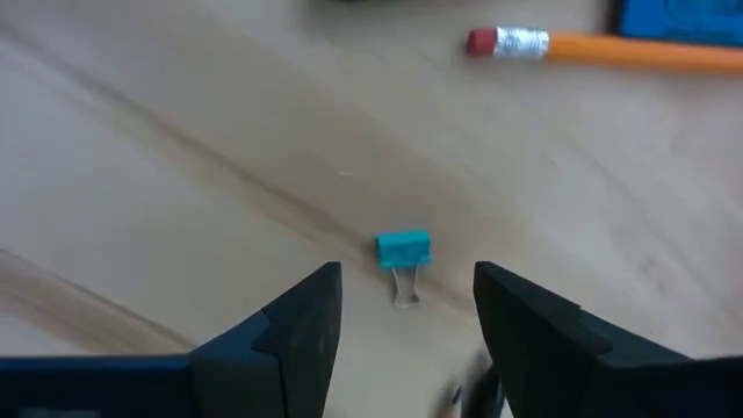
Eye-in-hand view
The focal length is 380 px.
Query: How far in the gripper's pointing direction does the orange pencil seen at (604,51) lie beyond the fingertips? (in inches) Just the number.
Result: 0.7
Query: What is the forward (approach-axis) distance from the jaw tips to the tiny blue clip seen at (403,249)? (in inches) Just the number.
Result: 0.4
Query: In its own camera frame, must the tool tip rise or drop to point straight at the orange pencil seen at (604,51)?
Result: up
Query: For alignment with the orange pencil seen at (604,51), would you move the gripper left or right?
Result: right
Query: In the gripper's frame, where vertically is the tiny blue clip seen at (403,249) compared with the gripper's line of pointing? (in inches)
Result: 0.2 up
